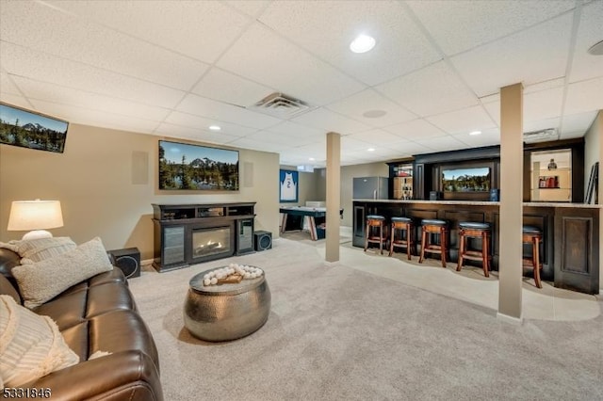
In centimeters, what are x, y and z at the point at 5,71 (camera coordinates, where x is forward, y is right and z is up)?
(220, -263, 115)

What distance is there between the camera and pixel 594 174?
353 cm

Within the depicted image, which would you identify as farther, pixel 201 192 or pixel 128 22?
pixel 201 192

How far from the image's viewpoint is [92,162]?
3936 mm

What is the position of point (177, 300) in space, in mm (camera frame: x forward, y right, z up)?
(2865, -1433, -1160)

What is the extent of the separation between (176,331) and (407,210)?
454 cm

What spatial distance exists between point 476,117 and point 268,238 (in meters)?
4.26

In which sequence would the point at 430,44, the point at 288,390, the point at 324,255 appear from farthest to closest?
the point at 324,255 → the point at 430,44 → the point at 288,390

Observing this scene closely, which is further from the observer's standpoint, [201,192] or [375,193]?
[375,193]

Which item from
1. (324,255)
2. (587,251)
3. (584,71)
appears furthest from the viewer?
(324,255)

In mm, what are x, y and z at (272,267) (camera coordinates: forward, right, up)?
(4121, -478, -1120)

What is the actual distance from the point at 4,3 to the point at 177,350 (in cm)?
251

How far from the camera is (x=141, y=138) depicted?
439 cm

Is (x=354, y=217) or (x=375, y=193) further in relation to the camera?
(x=375, y=193)

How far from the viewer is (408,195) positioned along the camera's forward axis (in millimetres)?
7668

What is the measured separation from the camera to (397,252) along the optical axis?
5.27 metres

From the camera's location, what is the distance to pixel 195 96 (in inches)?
111

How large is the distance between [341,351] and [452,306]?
1.57 m

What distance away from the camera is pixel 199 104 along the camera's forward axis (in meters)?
3.03

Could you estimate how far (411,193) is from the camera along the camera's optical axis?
25.0ft

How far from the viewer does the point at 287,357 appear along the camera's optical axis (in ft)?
6.10

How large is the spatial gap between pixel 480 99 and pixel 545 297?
8.14ft

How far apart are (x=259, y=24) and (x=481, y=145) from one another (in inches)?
228
